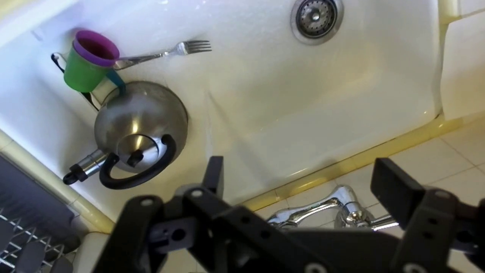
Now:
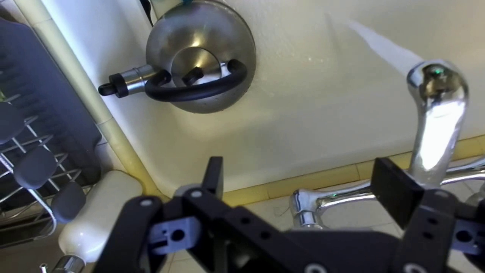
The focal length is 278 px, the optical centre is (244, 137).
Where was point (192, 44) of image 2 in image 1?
[131, 128]
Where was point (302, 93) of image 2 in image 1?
[231, 133]
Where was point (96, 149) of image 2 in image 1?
[72, 222]
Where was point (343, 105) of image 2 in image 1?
[264, 138]
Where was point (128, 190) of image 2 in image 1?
hidden
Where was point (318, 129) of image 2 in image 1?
[246, 162]
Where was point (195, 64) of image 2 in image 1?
[135, 147]
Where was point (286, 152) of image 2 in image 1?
[224, 186]
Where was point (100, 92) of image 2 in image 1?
[65, 182]
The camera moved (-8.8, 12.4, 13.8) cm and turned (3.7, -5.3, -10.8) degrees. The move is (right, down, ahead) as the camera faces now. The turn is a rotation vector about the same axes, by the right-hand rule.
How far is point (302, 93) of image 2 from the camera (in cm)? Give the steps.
In image 1: (231, 133)
Lens distortion: small
Without the rotation = (231, 133) rotated by (-3.7, 5.3, 10.8) degrees = (256, 151)
Disparity in y = 151 − 93 = 58 px
Pixels from centre = 151 − 137 = 14 px
Depth = (focal length × move down − pixels from centre × move ahead) ÷ disparity = (278 × 12.4 − 14 × 13.8) ÷ 58 = (3447.2 − 193.2) ÷ 58 = 3254 ÷ 58 = 56.1 cm
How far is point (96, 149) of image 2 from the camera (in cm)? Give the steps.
In image 1: (72, 222)
Lens distortion: small
Without the rotation = (72, 222) rotated by (-3.7, 5.3, 10.8) degrees = (89, 206)
Disparity in y = 206 − 149 = 57 px
Pixels from centre = 206 − 137 = 69 px
Depth = (focal length × move down − pixels from centre × move ahead) ÷ disparity = (278 × 12.4 − 69 × 13.8) ÷ 57 = (3447.2 − 952.2) ÷ 57 = 2495 ÷ 57 = 43.8 cm
